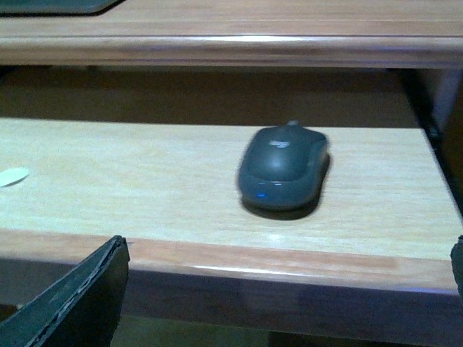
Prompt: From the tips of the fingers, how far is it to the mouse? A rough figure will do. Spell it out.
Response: sixteen centimetres

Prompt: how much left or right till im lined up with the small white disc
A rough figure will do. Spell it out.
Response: twenty-one centimetres left

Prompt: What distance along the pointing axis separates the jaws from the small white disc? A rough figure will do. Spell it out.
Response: nineteen centimetres

